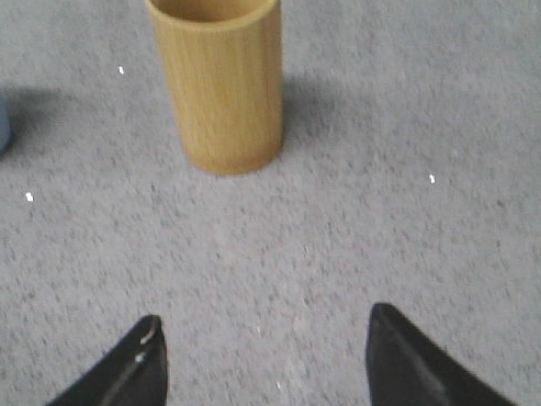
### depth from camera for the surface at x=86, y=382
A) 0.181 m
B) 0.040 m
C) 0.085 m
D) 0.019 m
C

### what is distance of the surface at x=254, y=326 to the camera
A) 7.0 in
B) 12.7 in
B

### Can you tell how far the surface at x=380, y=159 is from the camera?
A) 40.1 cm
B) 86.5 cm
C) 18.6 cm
A

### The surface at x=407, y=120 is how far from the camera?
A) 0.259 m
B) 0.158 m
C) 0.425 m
C

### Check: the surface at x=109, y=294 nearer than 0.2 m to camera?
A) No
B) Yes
A

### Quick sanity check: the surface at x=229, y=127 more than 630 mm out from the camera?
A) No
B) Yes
A

